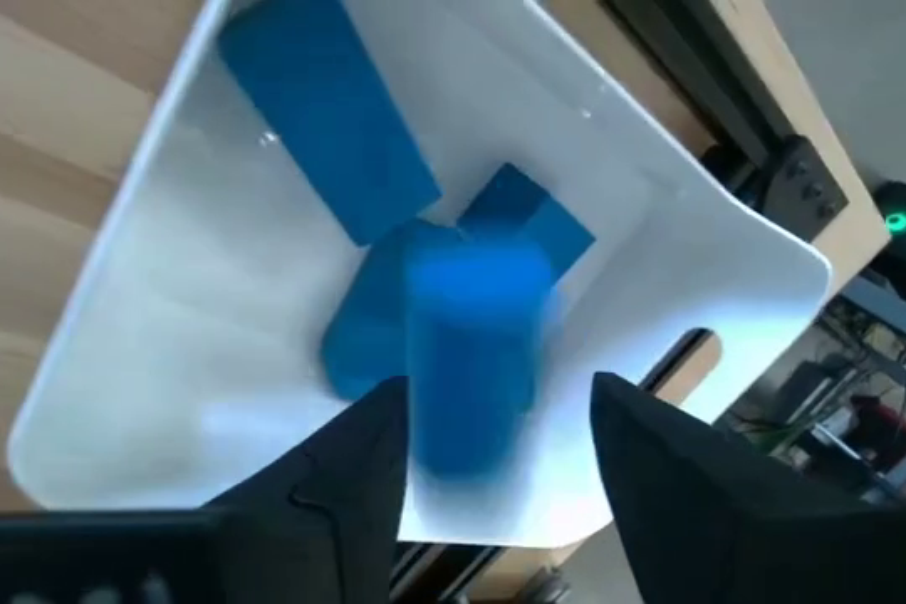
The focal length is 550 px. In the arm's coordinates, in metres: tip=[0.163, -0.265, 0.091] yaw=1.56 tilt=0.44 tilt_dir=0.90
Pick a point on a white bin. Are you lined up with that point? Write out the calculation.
White bin: at (180, 393)
Spot straight below the gripper: (382, 198)
Error right in the picture ≈ -0.082 m
Error up in the picture ≈ -0.066 m
Picture right, in the arm's axes = (cos(yaw), sin(yaw)) = (cos(1.56), sin(1.56)) = (0.011, 1.000)
Picture up, in the arm's axes = (-sin(yaw), cos(yaw)) = (-1.000, 0.011)
Move = error right × picture right + error up × picture up = -0.082 × (0.011, 1.000) + (-0.066) × (-1.000, 0.011) = (0.065, -0.083) m
New position = tip + move = (0.163, -0.265) + (0.065, -0.083) = (0.228, -0.348) m
Distance to move = √(0.065² + (-0.083)²) = 0.105 m
Lined up (within 0.02 m)? 0.105 ≥ 0.02, so no
